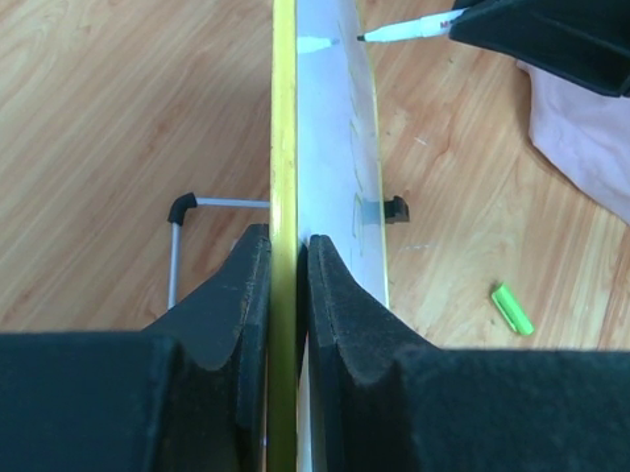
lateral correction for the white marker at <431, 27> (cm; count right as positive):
6.3
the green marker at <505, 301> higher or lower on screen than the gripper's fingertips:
lower
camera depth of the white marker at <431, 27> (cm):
26.6
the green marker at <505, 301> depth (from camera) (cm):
42.9
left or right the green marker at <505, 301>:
right
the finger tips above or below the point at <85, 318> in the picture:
above
